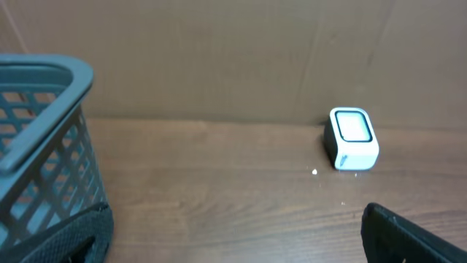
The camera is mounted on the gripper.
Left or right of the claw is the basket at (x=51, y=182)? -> Left
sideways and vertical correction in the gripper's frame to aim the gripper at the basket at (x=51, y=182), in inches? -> Left by 6.4 in, down by 2.3 in
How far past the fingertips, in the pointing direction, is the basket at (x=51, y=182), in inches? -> About 3.8 in
